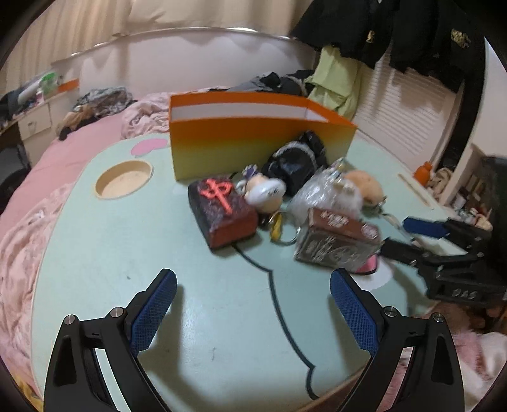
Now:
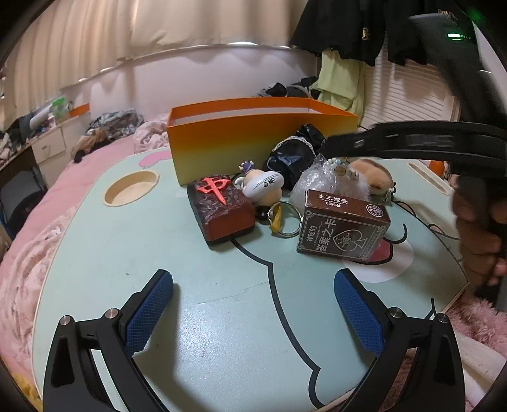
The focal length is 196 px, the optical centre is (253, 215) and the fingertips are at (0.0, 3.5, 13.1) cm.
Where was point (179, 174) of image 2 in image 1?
[177, 169]
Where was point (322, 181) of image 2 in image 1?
[322, 196]
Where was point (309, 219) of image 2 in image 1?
[311, 235]
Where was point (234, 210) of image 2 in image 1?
[240, 219]
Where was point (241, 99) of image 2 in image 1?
[242, 93]
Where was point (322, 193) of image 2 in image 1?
[323, 212]
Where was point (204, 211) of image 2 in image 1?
[209, 218]
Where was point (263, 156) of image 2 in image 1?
[263, 157]
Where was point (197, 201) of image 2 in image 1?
[201, 206]
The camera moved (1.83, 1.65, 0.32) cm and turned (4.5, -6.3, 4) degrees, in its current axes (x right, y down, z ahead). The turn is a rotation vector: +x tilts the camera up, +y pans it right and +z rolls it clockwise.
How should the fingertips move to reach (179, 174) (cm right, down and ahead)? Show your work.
In image 1: (177, 169)
Lens distortion: small
Without the rotation = (177, 169) rotated by (-4.5, 6.3, -4) degrees = (199, 191)
Shift in x = 199 - 179 = 20 px
Pixels from centre = 199 - 253 = -54 px
Depth = (focal length * move right - pixels from centre * move ahead) / shift = (196 * 1.83 - (-54) * 0.32) / 20 = (358.68 - (-17.28)) / 20 = 375.96 / 20 = 18.8 cm
Right of the camera: about -7.6 cm
Down from the camera: about -4.3 cm
Offset = (right, down, depth) - fingertips = (-7.6, -4.3, 18.8) - (0.0, 3.5, 13.1) = (-7.6, -7.8, 5.7) cm
Between the fingers? no
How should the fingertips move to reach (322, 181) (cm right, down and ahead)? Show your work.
In image 1: (322, 196)
Lens distortion: small
Without the rotation = (322, 196) rotated by (-4.5, 6.3, -4) degrees = (346, 205)
Shift in x = 346 - 322 = 24 px
Pixels from centre = 346 - 253 = 93 px
Depth = (focal length * move right - pixels from centre * move ahead) / shift = (196 * 1.83 - 93 * 0.32) / 24 = (358.68 - 29.76) / 24 = 328.92 / 24 = 13.7 cm
Right of the camera: about 5.1 cm
Down from the camera: about -2.5 cm
Offset = (right, down, depth) - fingertips = (5.1, -2.5, 13.7) - (0.0, 3.5, 13.1) = (5.1, -6.0, 0.6) cm
Between the fingers? no
